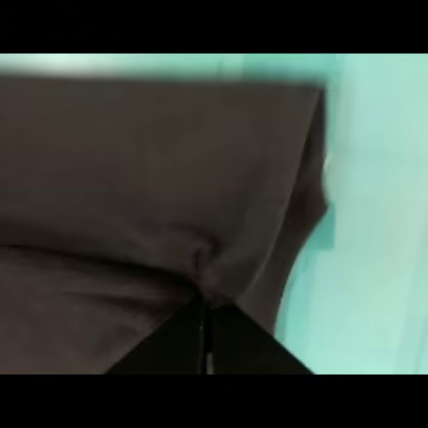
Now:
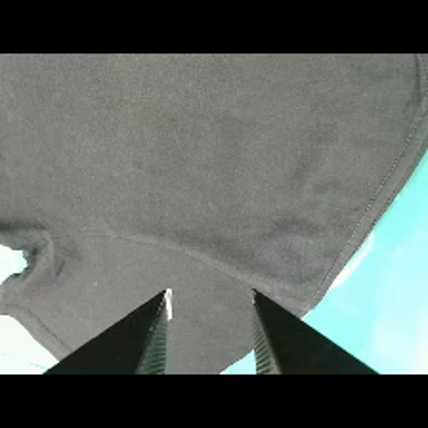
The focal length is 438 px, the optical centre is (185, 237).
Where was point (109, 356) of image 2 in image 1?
on the gripper
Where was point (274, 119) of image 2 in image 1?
out of view
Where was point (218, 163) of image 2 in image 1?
out of view
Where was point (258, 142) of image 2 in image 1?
out of view
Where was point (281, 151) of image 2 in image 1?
out of view
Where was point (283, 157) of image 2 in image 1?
out of view
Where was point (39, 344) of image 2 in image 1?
out of view
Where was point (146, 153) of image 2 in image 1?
out of view
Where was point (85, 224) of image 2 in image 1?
out of view
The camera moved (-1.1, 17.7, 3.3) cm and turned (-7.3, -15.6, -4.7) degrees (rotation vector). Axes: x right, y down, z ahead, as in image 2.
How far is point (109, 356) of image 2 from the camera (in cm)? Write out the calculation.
Same point in image 1: it moves with the camera, so can't triangulate
Depth ≈ 11.5 cm
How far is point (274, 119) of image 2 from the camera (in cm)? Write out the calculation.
Same point in image 1: out of view, so can't triangulate
Depth ≈ 26.5 cm
